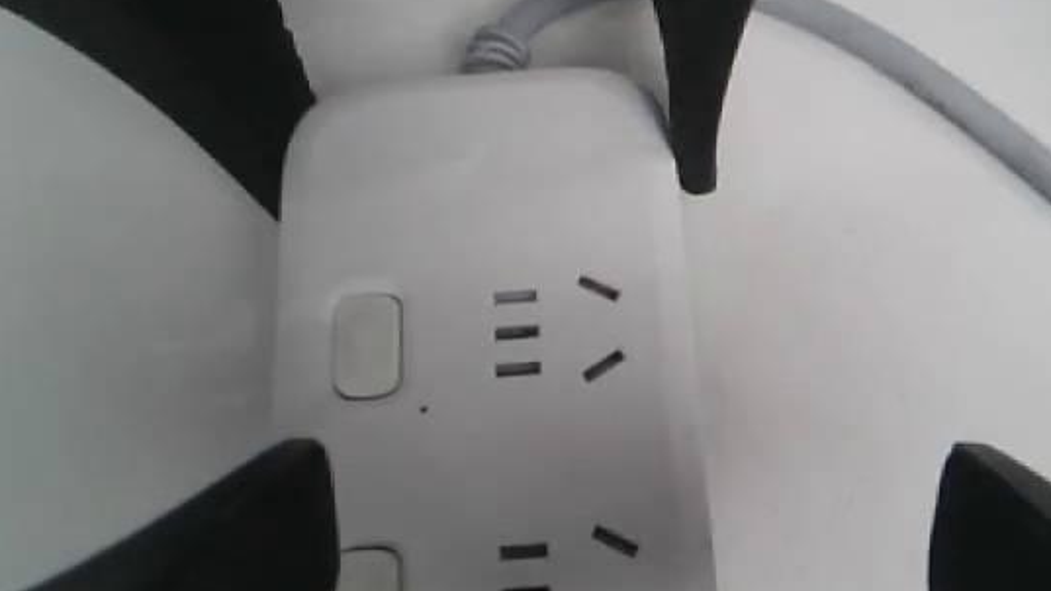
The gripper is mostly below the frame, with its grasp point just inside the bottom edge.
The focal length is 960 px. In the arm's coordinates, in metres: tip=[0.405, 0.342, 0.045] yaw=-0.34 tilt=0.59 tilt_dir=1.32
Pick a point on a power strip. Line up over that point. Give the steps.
Power strip: at (505, 451)
Going straight down, the gripper lands at: (637, 551)
Gap right in the picture ≈ -0.021 m
Gap up in the picture ≈ 0.016 m
Picture right, in the arm's axes = (cos(yaw), sin(yaw)) = (cos(-0.34), sin(-0.34)) = (0.943, -0.333)
Picture up, in the arm's axes = (-sin(yaw), cos(yaw)) = (0.333, 0.943)
Move = gap right · picture right + gap up · picture up = -0.021 · (0.943, -0.333) + 0.016 · (0.333, 0.943) = (-0.014, 0.022) m
Target = tip + move = (0.405, 0.342) + (-0.014, 0.022) = (0.391, 0.364) m
Distance to move = √((-0.014)² + 0.022²) = 0.026 m
Lined up before the move (within 0.02 m)? 0.026 ≥ 0.02, so no
